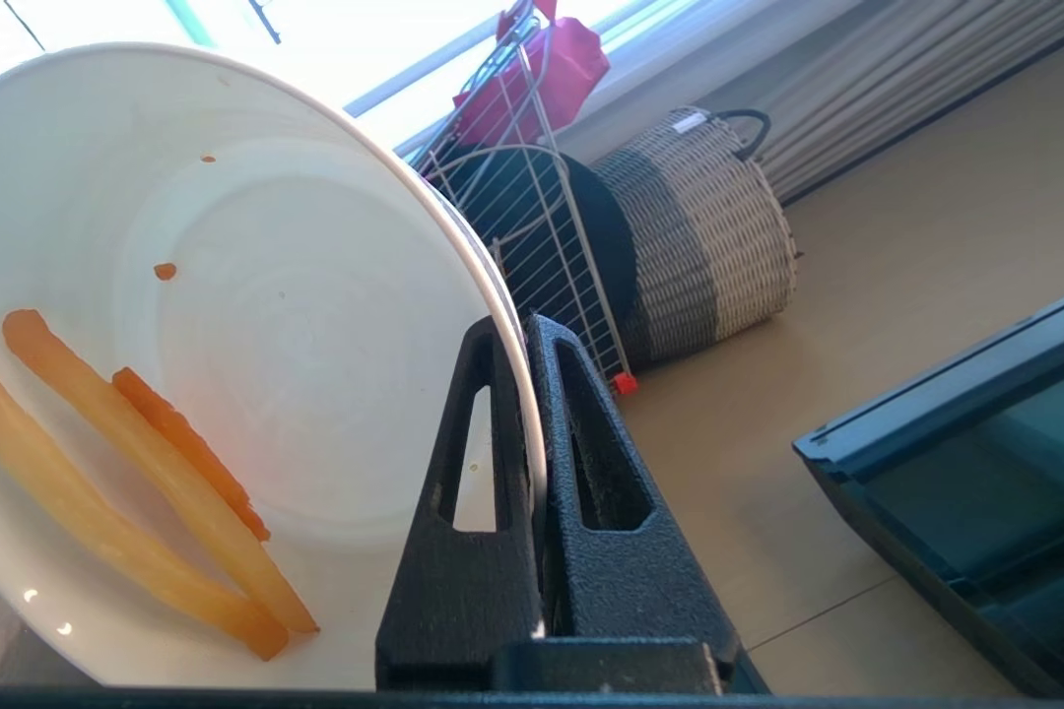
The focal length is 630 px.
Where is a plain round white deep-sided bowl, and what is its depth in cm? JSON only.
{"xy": [133, 159], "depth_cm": 11.6}
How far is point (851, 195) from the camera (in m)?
1.231
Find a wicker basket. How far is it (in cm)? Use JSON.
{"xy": [685, 178], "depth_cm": 102.3}
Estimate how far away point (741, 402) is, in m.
1.004
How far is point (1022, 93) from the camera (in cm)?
117.8
